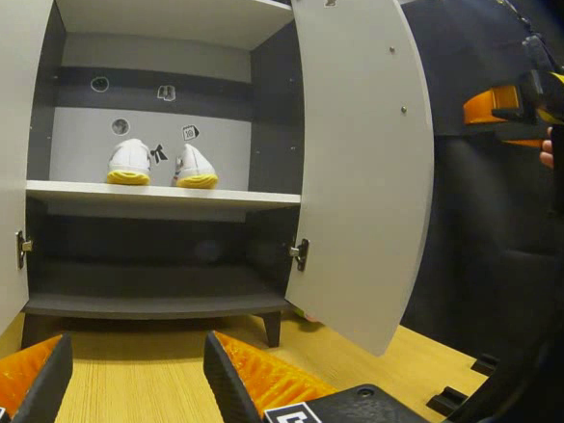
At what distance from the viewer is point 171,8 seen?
0.51 meters

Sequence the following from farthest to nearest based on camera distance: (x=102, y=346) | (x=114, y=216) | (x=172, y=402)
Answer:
(x=114, y=216) > (x=102, y=346) > (x=172, y=402)

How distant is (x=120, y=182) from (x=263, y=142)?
398mm

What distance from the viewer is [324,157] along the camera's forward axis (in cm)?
55.7

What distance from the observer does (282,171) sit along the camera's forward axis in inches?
26.34

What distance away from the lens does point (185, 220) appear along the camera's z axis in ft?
2.40

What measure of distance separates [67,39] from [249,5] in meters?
0.44

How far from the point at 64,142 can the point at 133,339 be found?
1.718 ft

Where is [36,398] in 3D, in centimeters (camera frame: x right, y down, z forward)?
(-7.4, 7.8, 6.3)

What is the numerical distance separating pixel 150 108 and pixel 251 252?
472 millimetres

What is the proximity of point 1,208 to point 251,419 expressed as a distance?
0.39 m

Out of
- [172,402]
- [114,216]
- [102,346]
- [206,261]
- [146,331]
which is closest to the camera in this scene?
[172,402]

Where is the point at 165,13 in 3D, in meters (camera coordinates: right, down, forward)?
(-0.203, -0.506, 0.520)

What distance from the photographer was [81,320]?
50.6cm

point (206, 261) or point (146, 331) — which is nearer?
point (146, 331)

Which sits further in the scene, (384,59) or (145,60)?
(145,60)

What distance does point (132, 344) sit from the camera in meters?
0.49

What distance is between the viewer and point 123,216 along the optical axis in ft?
2.11

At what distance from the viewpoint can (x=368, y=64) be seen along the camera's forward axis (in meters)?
0.44

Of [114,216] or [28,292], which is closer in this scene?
[28,292]

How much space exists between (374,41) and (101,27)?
602 millimetres

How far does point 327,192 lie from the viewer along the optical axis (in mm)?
552

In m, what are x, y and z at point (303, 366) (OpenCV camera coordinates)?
(0.073, 0.337, 0.544)
